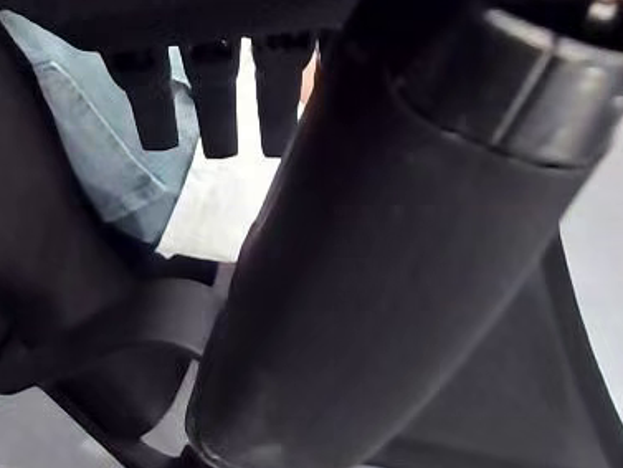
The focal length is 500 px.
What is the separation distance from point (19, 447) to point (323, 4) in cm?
89.9

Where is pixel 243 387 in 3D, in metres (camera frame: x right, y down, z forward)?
(-0.010, 0.021, 0.070)

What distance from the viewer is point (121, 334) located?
1.044 feet

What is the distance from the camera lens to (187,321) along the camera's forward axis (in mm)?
330

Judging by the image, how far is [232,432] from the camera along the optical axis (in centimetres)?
7.4

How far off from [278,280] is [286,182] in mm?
12

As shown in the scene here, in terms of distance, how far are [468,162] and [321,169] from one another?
0.015 m

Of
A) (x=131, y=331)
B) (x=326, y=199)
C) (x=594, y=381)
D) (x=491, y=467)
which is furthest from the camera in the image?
(x=594, y=381)

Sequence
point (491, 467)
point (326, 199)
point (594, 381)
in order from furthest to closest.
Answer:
point (594, 381) → point (491, 467) → point (326, 199)

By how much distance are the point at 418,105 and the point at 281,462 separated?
2.14 inches

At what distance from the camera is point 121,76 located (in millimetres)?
133

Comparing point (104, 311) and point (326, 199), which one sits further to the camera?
point (104, 311)

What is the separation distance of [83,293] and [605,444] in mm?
590

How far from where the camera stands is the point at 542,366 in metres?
0.680

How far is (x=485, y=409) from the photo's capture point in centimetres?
62.2

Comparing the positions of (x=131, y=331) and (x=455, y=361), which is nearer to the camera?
(x=455, y=361)

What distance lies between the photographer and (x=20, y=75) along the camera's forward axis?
40.0cm

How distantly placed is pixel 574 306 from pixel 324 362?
2.680 ft

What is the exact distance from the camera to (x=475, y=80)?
4.6cm

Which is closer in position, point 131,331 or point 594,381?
point 131,331

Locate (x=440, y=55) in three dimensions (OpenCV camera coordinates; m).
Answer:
(0.012, -0.016, 0.047)

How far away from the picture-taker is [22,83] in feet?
1.307

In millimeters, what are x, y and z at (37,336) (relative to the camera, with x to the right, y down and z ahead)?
(-233, 87, 408)
